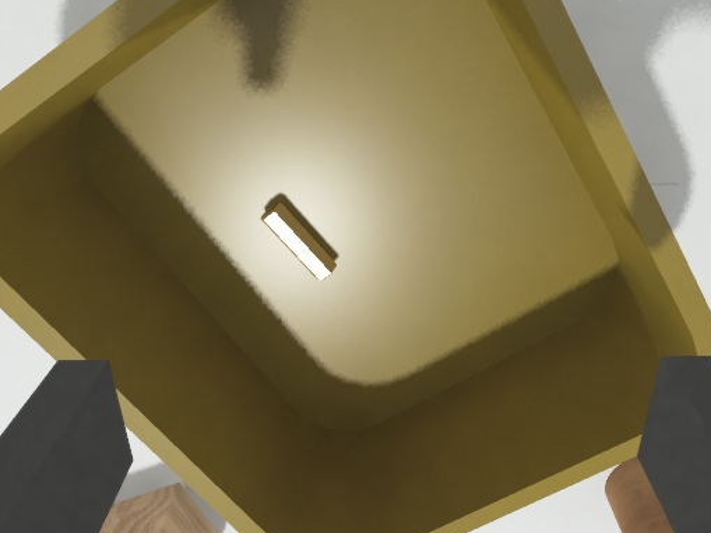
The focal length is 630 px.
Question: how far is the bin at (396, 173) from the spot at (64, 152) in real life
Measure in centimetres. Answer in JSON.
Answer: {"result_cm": 10}

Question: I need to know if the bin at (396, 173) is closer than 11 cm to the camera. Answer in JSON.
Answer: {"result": false}

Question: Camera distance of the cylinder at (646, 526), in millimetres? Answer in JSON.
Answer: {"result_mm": 241}

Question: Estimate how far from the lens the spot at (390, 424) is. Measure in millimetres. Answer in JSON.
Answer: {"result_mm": 252}

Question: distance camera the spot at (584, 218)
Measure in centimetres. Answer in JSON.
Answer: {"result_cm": 21}

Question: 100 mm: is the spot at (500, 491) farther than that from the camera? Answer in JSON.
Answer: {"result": true}

